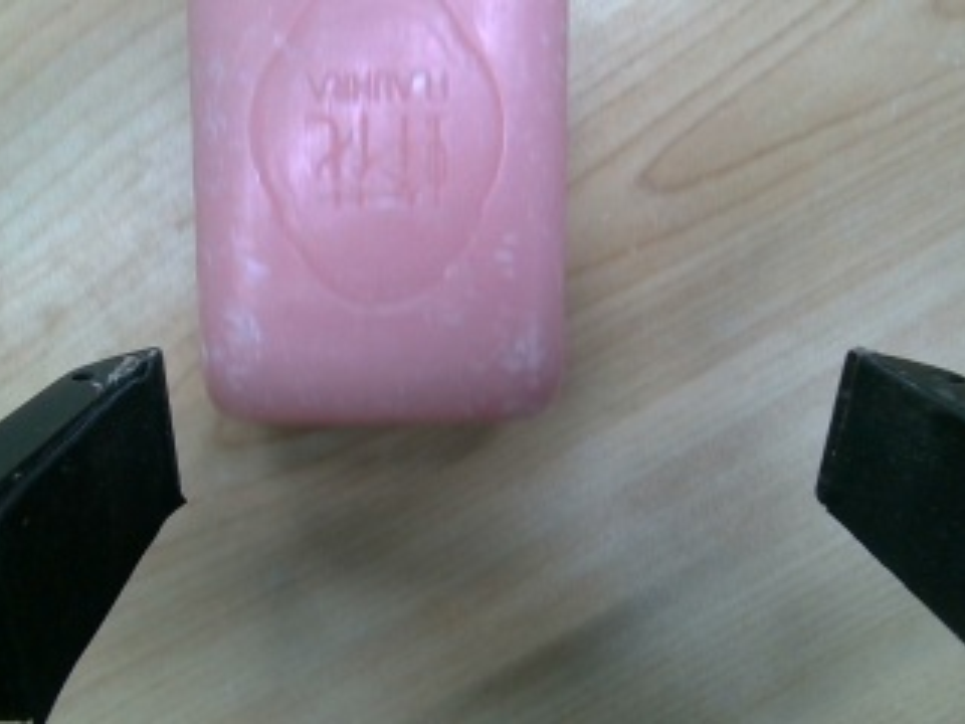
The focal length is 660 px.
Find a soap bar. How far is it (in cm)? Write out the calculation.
Location: (384, 212)
Edges: (197, 212), (562, 212)
Size in pixels = 562 - 197 = 365 px
True size ~ 4.9 cm
Depth = focal length * true size / size in pixels = 660 * 4.9 / 365 = 8.9 cm
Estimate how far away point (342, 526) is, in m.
0.12
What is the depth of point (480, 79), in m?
0.08
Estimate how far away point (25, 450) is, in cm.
6.3
